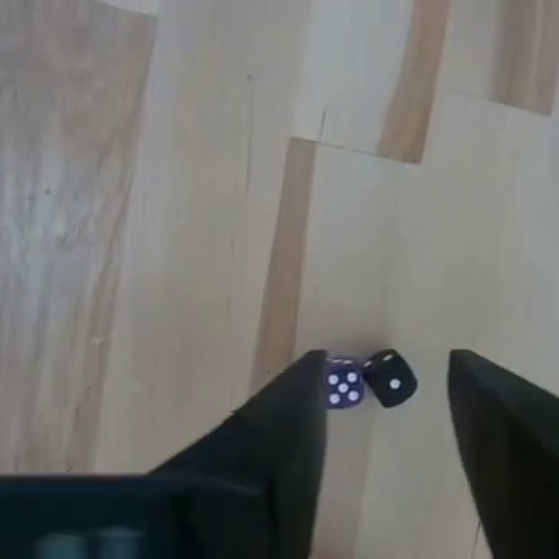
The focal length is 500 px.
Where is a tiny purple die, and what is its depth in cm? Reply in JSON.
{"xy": [347, 385], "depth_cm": 15.6}
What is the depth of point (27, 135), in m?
0.141
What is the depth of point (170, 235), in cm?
15.1
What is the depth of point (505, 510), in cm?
7.9
